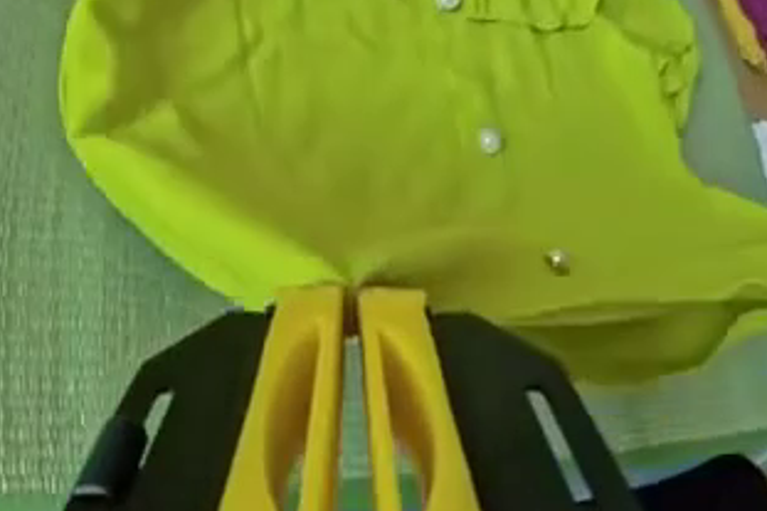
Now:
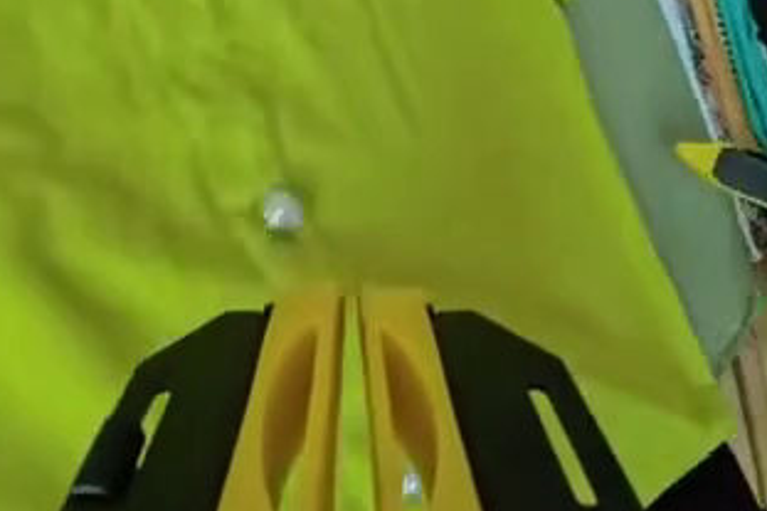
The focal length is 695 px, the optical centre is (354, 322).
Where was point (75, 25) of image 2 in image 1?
[402, 20]
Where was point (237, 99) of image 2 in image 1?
[475, 92]
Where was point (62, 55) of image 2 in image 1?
[394, 30]
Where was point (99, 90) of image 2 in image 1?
[408, 54]
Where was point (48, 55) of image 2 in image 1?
[387, 27]
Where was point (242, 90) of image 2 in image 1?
[478, 88]
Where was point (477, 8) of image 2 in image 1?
[621, 110]
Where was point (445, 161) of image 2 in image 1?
[585, 181]
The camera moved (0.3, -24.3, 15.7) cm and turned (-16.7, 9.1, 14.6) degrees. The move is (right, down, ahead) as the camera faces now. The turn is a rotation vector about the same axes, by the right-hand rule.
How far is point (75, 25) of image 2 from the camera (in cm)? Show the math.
Same point in image 1: (402, 20)
Lens distortion: too large to triangulate
Depth by eye ~ 27.2 cm
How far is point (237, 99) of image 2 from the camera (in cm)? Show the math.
Same point in image 1: (475, 92)
Lens distortion: too large to triangulate
Depth by eye ~ 32.1 cm
